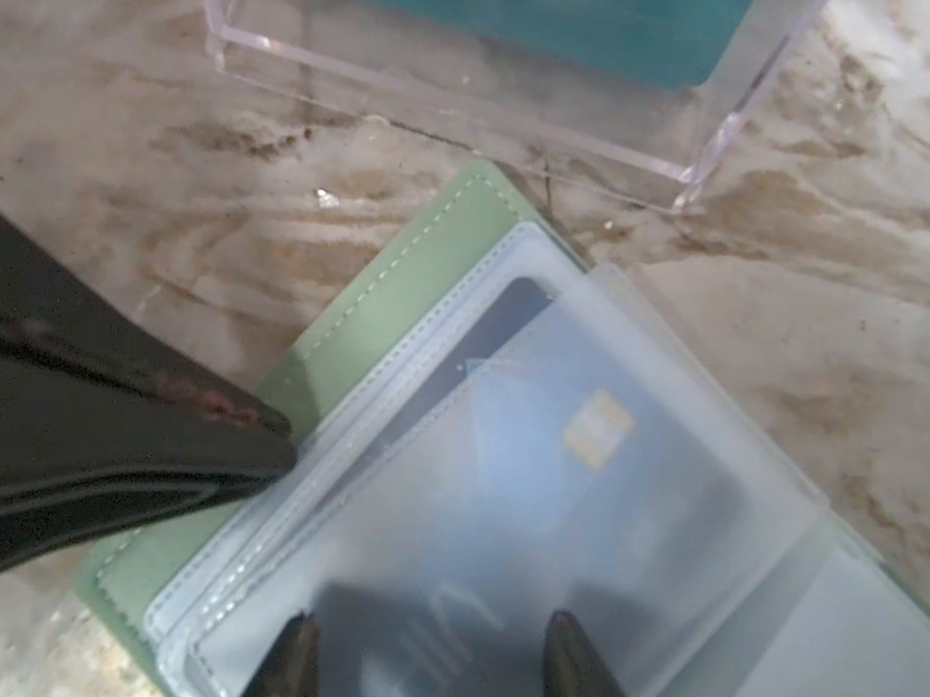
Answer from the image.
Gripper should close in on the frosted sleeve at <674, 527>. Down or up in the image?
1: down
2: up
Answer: 2
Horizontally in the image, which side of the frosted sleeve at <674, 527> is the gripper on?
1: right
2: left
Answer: 2
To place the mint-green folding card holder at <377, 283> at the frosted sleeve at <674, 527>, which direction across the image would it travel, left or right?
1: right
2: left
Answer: 1
